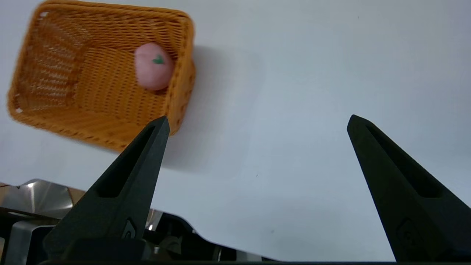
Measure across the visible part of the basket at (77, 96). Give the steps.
True size ≈ 24.3 cm
Edge pixels: (22, 46), (190, 92)
Apparent size = √((190 − 22)² + (92 − 46)²) = 174 px
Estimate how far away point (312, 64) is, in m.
0.341
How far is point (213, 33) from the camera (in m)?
0.365
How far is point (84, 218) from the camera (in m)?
0.070
